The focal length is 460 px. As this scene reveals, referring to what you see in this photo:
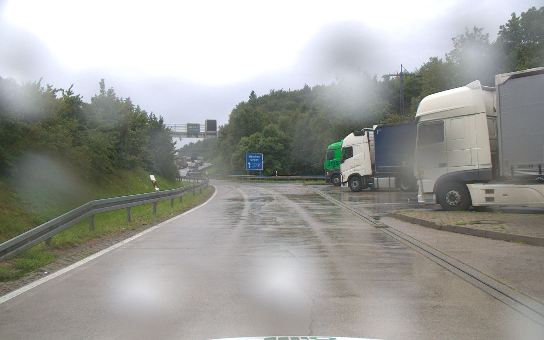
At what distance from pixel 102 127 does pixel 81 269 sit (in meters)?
14.9

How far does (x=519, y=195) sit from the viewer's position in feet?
43.7

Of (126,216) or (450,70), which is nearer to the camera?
(126,216)

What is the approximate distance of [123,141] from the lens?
23.1 m

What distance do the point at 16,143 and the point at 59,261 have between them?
9.17m

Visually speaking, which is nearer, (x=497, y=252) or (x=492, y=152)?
(x=497, y=252)

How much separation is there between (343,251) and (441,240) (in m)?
2.52

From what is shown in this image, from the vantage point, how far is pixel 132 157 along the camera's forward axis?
24.9 metres

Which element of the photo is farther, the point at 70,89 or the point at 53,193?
the point at 70,89

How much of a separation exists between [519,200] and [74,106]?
54.6ft

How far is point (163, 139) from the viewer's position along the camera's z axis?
35350 millimetres

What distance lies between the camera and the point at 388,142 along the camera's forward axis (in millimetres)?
28215

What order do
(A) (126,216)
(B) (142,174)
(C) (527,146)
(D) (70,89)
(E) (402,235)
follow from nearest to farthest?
(E) (402,235) < (C) (527,146) < (A) (126,216) < (D) (70,89) < (B) (142,174)

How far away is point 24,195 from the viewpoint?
13.7 meters

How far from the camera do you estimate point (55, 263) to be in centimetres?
778

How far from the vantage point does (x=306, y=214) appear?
51.3 ft

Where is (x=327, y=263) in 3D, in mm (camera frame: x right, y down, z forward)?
(839, 1510, 7539)

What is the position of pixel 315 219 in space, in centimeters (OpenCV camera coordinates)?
(119, 152, 1394)

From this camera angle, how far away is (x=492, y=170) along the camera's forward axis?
13.8 metres

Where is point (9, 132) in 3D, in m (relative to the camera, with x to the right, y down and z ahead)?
(-7.98, -0.98, 13.65)

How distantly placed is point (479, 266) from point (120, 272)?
18.3 feet

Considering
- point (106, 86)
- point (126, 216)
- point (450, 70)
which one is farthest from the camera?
point (450, 70)

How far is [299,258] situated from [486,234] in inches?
180
